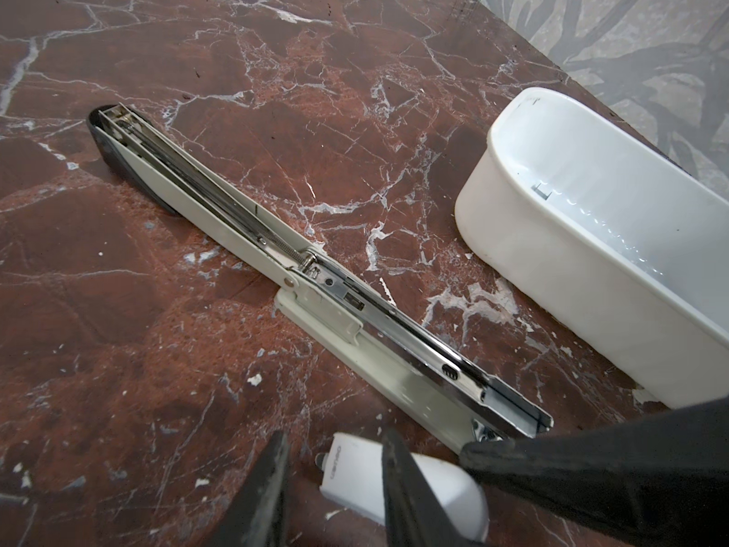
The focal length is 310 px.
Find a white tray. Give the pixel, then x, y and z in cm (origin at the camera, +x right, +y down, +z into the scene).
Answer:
(563, 284), at (12.2, 0.6, 20.4)

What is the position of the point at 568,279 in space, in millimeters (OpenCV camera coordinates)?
(122, 3, 199)

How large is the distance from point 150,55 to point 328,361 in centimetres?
26.5

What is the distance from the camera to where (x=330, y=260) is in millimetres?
157

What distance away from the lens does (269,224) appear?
0.537 ft

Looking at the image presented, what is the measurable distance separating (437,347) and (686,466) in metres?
0.08

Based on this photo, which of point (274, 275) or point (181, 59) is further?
point (181, 59)

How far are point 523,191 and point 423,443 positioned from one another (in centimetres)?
13.7

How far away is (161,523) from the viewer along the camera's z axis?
109 millimetres

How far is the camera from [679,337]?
0.18 meters

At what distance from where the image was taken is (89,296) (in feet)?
0.44

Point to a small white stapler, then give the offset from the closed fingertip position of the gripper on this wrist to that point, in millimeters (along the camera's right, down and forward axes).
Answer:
(352, 468), offset (5, 17, 20)

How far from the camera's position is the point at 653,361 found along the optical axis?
204 mm

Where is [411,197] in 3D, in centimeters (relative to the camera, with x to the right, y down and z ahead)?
(3.6, -5.6, 24.9)

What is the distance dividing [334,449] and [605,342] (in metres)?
0.19

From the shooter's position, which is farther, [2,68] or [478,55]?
[478,55]

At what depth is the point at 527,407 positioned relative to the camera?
151 millimetres

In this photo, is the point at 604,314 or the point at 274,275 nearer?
the point at 274,275

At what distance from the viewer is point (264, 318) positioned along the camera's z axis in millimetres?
160
